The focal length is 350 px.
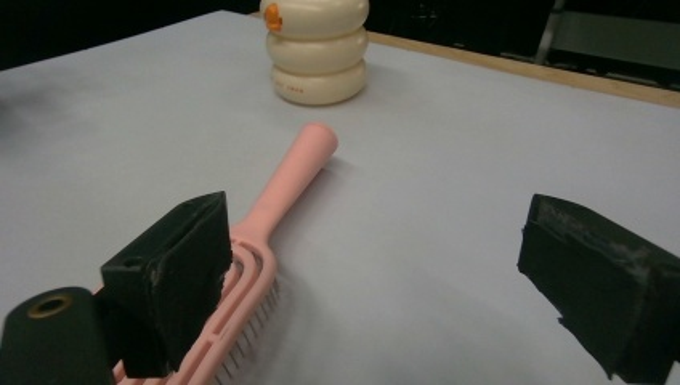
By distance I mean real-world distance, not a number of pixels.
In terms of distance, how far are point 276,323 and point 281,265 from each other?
1.44 inches

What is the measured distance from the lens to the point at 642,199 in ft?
0.779

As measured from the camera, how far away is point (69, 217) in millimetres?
243

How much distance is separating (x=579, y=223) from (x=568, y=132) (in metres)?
0.284

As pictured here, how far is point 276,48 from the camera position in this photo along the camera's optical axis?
0.325 m

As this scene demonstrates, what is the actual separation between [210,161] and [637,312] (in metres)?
0.283

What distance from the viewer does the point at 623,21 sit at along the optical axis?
1.299 meters

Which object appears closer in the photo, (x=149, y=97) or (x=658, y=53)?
(x=149, y=97)

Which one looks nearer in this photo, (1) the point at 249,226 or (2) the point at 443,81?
(1) the point at 249,226

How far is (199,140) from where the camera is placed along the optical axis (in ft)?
1.030

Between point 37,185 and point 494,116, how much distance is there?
39.5cm

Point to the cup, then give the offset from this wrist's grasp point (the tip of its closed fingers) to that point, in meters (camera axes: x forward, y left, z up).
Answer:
(318, 50), offset (0.202, 0.028, 0.134)

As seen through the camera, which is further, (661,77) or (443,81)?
(661,77)

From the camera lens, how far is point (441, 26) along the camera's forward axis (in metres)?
1.791

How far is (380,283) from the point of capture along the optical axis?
196 millimetres

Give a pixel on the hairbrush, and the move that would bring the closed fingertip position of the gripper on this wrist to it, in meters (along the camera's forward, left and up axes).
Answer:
(273, 217), offset (0.096, 0.048, -0.009)

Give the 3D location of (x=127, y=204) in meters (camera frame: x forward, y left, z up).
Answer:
(0.252, 0.154, -0.009)

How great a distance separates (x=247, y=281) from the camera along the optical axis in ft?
0.548

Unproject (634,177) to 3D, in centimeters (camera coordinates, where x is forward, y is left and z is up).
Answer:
(25.5, -21.7, 1.1)
